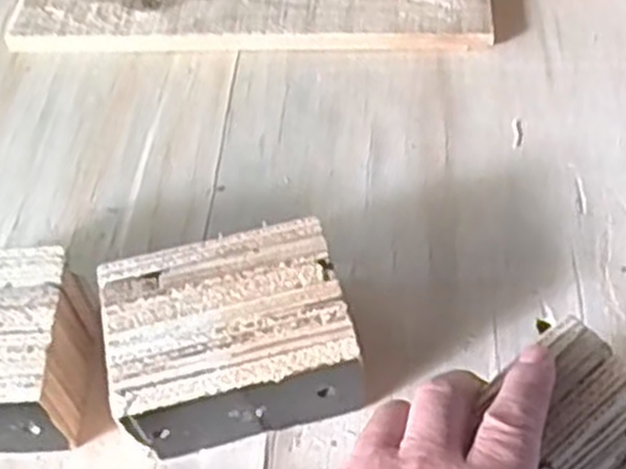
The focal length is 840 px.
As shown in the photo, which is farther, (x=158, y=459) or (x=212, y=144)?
(x=212, y=144)

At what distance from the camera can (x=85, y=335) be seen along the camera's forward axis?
0.47 m

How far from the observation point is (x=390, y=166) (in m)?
0.56

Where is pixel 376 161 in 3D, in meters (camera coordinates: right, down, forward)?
(0.042, -0.048, 0.562)

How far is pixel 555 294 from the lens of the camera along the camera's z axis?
0.48 meters

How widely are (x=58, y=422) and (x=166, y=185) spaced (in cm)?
19.2

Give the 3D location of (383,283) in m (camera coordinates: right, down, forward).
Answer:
(0.042, 0.029, 0.499)

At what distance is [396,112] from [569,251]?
16.3 cm

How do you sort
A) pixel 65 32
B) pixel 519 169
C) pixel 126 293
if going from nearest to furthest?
pixel 126 293 → pixel 519 169 → pixel 65 32

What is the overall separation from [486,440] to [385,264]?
0.651 ft

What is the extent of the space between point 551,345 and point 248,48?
1.201 ft

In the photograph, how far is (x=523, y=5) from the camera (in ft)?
2.12

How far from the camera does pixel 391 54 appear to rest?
0.63 metres

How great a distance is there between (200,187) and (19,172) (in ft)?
0.44

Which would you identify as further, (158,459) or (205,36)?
(205,36)

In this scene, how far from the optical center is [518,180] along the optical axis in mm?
539

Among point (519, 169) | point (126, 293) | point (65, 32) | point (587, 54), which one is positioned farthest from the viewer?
point (65, 32)

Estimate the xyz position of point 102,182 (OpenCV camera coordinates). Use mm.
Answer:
(-143, -35, 578)

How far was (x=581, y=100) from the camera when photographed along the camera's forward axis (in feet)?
1.91

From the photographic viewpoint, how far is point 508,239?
508 mm

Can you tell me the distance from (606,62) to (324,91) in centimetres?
20.4

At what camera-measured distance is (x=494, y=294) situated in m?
0.49

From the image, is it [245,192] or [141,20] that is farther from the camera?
[141,20]
